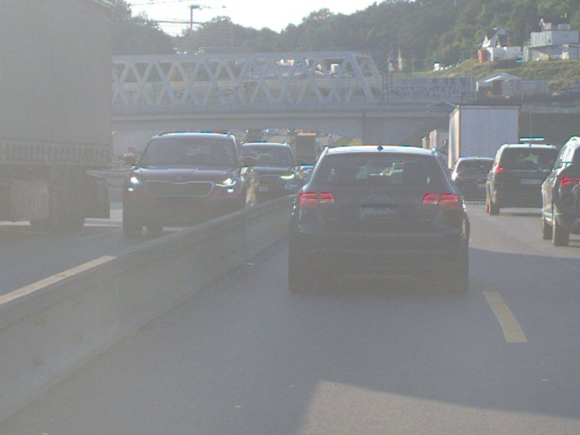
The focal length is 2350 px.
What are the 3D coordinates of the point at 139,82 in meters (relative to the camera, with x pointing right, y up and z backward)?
(-2.75, 2.44, -43.15)

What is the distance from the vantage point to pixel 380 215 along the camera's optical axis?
2115cm

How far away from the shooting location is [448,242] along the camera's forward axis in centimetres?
2106

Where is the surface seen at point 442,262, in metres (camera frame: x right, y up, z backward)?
(1.36, -0.40, -21.01)

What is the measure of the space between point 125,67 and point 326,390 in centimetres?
2796

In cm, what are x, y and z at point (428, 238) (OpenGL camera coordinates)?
(123, -18, -2089)

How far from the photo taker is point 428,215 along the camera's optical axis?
20768 mm

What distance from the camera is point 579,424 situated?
12.2 meters

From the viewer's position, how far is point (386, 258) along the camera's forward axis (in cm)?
2095

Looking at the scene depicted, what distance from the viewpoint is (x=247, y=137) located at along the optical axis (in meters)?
38.4

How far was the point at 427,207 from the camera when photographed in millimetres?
21008

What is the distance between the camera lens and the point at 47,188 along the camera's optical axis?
113 feet

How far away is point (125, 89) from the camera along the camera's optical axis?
136 feet
